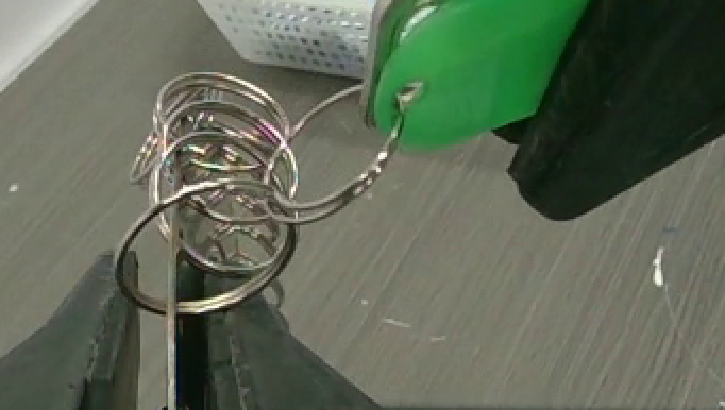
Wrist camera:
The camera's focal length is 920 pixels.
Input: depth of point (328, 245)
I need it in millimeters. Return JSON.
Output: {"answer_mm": 604}
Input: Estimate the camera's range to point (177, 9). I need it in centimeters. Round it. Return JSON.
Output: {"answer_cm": 82}
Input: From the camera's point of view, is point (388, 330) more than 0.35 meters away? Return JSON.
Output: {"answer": true}
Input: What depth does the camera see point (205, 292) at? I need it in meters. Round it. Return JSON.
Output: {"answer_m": 0.12}
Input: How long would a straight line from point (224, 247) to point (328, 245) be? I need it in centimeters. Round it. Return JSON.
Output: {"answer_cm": 47}
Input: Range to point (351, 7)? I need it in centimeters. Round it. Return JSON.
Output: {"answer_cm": 60}
